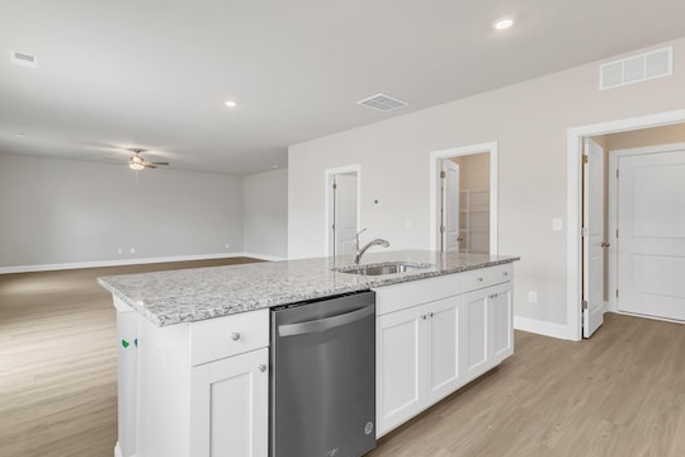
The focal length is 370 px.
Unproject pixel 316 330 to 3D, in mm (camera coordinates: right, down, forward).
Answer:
(-111, 427, 1536)

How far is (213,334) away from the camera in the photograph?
49.1 inches

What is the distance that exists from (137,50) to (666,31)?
14.1 feet

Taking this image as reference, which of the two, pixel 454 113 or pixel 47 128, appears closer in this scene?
pixel 454 113

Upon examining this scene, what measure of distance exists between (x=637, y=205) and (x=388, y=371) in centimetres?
438

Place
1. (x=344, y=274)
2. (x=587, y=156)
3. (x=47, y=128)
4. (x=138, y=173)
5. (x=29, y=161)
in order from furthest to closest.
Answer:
(x=138, y=173) → (x=29, y=161) → (x=47, y=128) → (x=587, y=156) → (x=344, y=274)

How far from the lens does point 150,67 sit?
11.2 feet

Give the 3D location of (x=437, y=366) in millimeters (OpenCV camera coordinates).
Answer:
(563, 827, 2250)

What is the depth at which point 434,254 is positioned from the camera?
127 inches

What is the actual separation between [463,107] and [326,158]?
8.54 ft

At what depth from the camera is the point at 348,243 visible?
264 inches

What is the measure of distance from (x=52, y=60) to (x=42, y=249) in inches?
272

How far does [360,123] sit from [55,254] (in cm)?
785

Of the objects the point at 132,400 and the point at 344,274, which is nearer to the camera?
the point at 132,400

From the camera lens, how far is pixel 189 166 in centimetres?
957

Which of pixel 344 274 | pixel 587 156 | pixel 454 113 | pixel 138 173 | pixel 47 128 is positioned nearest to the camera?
pixel 344 274

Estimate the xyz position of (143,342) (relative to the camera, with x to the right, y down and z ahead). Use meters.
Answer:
(-0.85, 0.49, 1.53)

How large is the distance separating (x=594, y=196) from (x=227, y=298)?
13.4 feet

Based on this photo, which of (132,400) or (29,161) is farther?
(29,161)

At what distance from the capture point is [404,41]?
3057mm

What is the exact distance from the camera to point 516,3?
2555 millimetres

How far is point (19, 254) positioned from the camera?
7.88 metres

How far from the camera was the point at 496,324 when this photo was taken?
2829 millimetres
